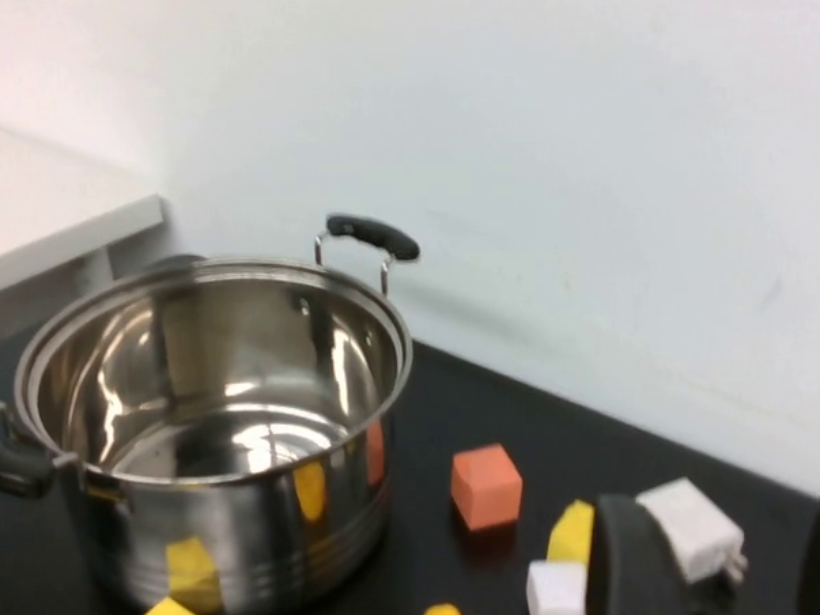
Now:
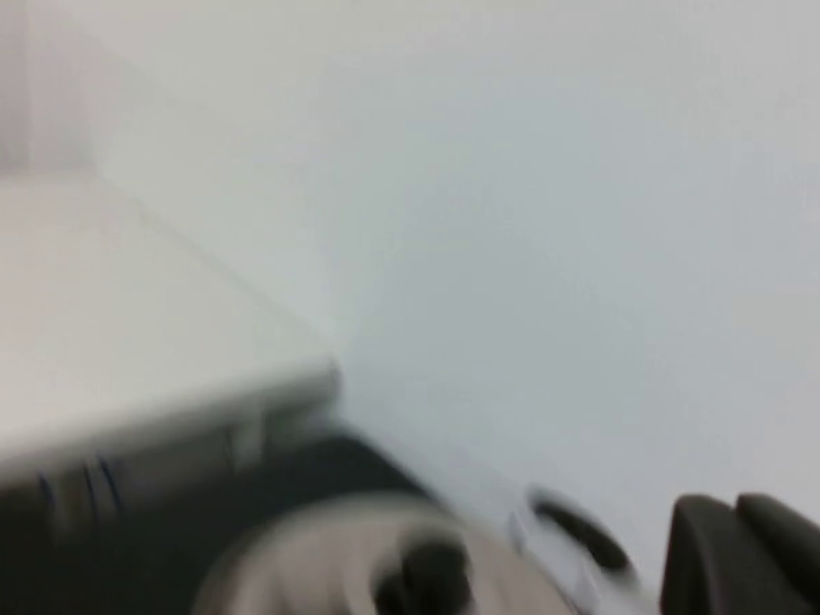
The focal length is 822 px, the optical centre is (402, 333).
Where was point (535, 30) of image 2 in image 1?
out of view
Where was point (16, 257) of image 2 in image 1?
out of view
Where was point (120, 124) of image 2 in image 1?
out of view
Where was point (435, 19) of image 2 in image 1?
out of view
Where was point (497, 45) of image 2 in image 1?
out of view
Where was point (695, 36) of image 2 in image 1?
out of view
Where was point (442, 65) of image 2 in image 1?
out of view
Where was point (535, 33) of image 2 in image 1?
out of view
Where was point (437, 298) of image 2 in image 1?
[219, 71]
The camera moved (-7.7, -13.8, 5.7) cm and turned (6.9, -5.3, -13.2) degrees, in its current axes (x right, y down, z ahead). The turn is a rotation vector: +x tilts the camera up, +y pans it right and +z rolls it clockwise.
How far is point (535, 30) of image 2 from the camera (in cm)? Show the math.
In image 1: out of view, so can't triangulate
Estimated depth: about 57.6 cm
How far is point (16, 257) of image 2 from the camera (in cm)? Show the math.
In image 1: out of view, so can't triangulate
Estimated depth: about 98.2 cm
